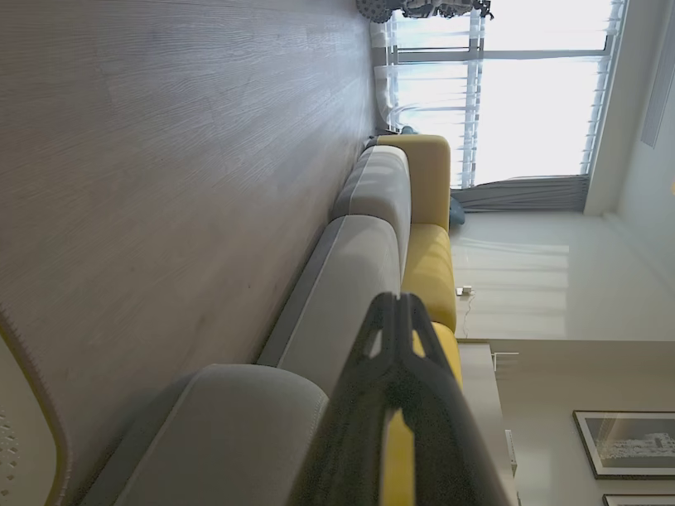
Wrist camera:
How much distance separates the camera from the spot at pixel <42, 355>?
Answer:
Approx. 57.2 cm.
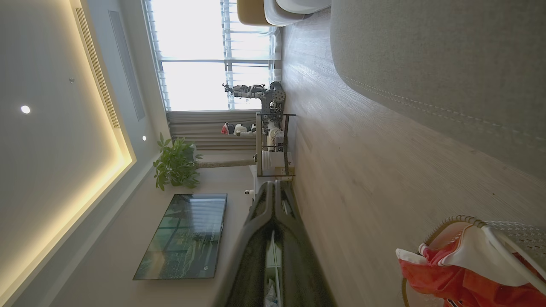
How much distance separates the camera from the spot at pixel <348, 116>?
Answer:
Approx. 107.4 cm.
